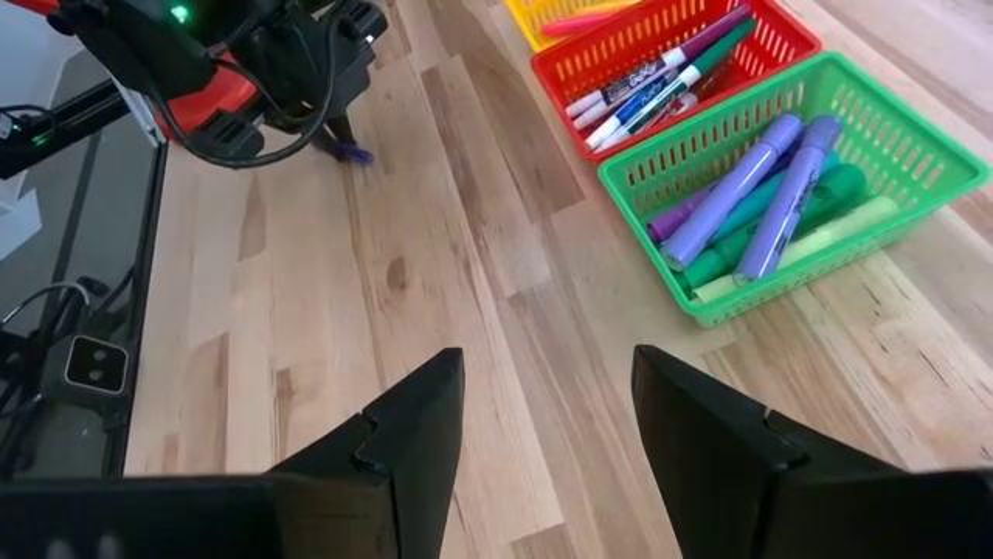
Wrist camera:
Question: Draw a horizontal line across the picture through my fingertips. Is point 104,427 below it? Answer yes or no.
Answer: Yes

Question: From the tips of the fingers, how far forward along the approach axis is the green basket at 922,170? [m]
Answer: Approximately 0.162 m

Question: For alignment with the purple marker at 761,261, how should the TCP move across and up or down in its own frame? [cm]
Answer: 12.4 cm right, 2.8 cm down

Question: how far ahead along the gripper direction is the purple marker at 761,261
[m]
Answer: Approximately 0.154 m

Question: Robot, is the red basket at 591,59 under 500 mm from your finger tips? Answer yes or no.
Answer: Yes

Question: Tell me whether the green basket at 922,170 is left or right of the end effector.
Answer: Right

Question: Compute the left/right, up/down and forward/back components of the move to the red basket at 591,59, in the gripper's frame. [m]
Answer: 0.053 m right, 0.077 m up, 0.312 m forward

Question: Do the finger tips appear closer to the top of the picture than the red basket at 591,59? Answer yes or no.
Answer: No

